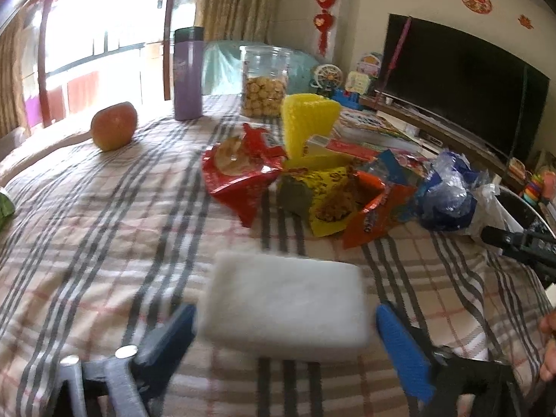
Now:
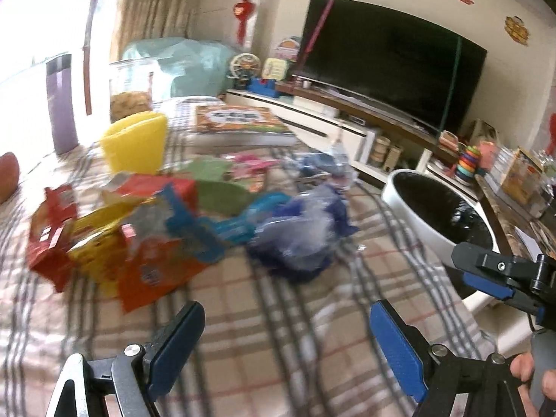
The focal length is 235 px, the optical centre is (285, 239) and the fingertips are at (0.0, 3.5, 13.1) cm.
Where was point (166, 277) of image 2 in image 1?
[379, 225]
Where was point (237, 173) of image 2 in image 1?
[402, 162]
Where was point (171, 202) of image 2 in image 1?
[387, 165]
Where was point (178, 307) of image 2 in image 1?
[387, 250]
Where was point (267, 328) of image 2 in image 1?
[448, 273]
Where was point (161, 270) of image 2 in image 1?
[379, 218]
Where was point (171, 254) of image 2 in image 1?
[390, 204]
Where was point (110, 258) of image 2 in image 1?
[332, 198]
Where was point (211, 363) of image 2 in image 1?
[422, 292]
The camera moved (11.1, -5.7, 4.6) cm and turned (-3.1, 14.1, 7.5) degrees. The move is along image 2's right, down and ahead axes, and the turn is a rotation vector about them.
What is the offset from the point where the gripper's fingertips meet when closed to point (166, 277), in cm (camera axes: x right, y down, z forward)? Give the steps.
Match in image 1: (379, 225)
Lens distortion: too large to triangulate
Estimated depth ~ 14.6 cm
Right of the camera ~ -8.2 cm
Down from the camera ~ 2.6 cm
Offset = (right, down, depth) - fingertips = (-8.2, 2.6, 14.6) - (0.0, 3.5, 13.1) = (-8.2, -0.9, 1.5) cm
Between the fingers? no
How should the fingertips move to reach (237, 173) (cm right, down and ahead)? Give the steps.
Match in image 1: (402, 162)
Lens distortion: too large to triangulate
Estimated depth ~ 22.1 cm
Right of the camera ~ -4.7 cm
Down from the camera ~ -6.5 cm
Offset = (right, down, depth) - fingertips = (-4.7, -6.5, 22.1) - (0.0, 3.5, 13.1) = (-4.7, -10.0, 9.0) cm
Between the fingers? no
